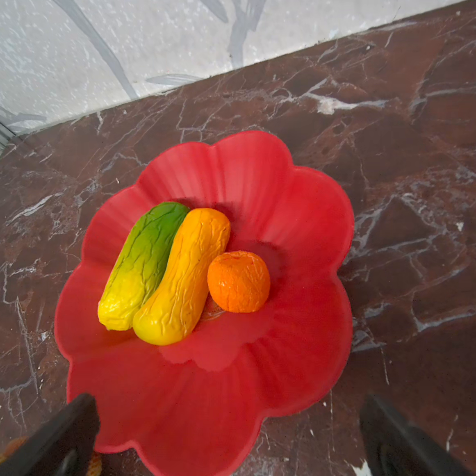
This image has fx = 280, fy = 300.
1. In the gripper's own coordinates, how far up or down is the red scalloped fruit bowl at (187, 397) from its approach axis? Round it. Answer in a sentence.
It's 4 inches down in the gripper's frame.
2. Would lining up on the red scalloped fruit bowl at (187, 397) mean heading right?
no
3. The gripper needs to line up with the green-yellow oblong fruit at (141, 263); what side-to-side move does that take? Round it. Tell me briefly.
3 inches left.
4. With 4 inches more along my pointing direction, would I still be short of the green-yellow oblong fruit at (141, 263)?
yes
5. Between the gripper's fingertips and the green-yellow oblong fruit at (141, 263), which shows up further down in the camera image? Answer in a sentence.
The gripper's fingertips are further down in the camera image.
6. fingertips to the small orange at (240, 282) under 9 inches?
yes
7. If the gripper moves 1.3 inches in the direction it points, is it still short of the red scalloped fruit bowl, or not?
yes
